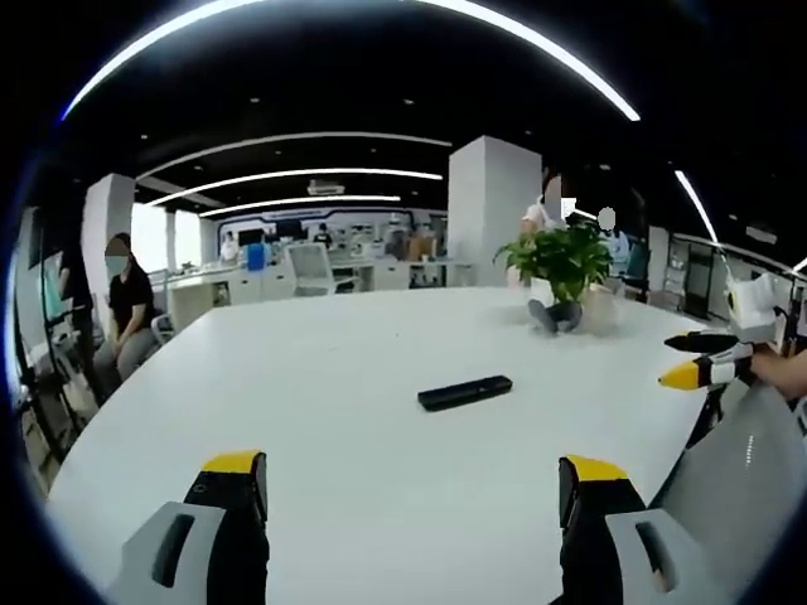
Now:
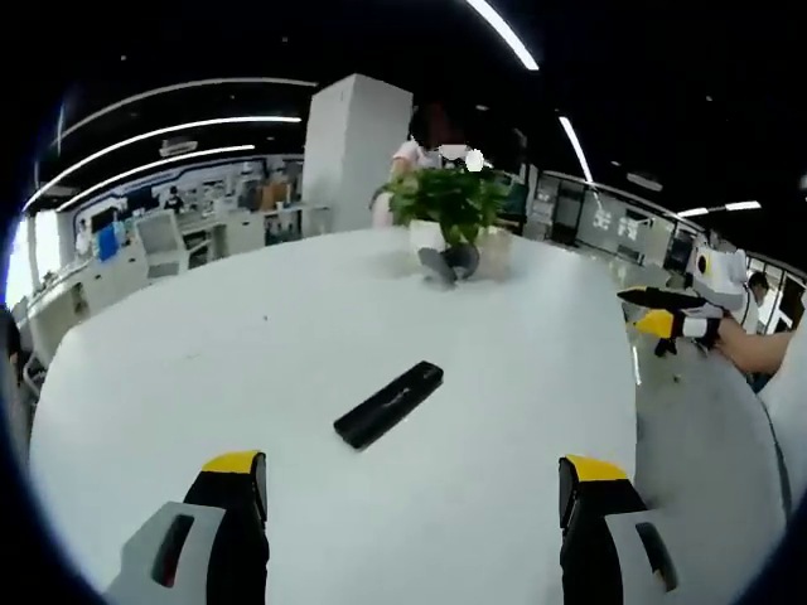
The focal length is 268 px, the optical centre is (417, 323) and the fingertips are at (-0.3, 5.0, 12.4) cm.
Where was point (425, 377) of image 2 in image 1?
[497, 386]
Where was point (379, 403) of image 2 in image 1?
[454, 391]
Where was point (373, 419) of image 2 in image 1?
[446, 398]
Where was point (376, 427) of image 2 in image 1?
[446, 403]
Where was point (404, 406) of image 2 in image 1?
[472, 397]
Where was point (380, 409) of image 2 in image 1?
[453, 394]
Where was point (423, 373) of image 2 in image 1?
[496, 383]
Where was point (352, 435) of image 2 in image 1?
[427, 403]
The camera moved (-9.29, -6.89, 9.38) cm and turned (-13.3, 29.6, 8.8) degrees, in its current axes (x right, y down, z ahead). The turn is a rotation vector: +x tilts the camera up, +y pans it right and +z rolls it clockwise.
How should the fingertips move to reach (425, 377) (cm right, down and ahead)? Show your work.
Match in image 1: (497, 386)
Lens distortion: too large to triangulate
Depth by eye ≈ 31.5 cm
Right of the camera = (x − centre x) × depth ÷ focal length = (425 − 417) × 31.5 ÷ 268 = 0.9 cm
Down from the camera = (y − centre y) × depth ÷ focal length = (377 − 323) × 31.5 ÷ 268 = 6.3 cm
Offset = (right, down, depth) − fingertips = (0.9, 6.3, 31.5) − (-0.3, 5.0, 12.4) = (1.2, 1.3, 19.1) cm
Between the fingers? no
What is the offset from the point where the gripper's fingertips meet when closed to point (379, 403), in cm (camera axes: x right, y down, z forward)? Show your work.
Match in image 1: (454, 391)
Lens distortion: small
With the camera's turn undone = (454, 391) rotated by (13.3, -29.6, -8.8) degrees = (317, 333)
Shift in y = 333 − 403 = -70 px
Pixels from centre = 333 − 323 = 10 px
Depth = (focal length × move down − pixels from centre × move ahead) ÷ shift = (268 × (-6.89) − 10 × 9.38) ÷ (-70) = (-1846.52 − 93.8) ÷ (-70) = -1940.32 ÷ (-70) = 27.7 cm
Right of the camera ≈ -4.1 cm
Down from the camera ≈ 8.6 cm
Offset = (right, down, depth) − fingertips = (-4.1, 8.6, 27.7) − (-0.3, 5.0, 12.4) = (-3.8, 3.6, 15.3) cm
Between the fingers? no
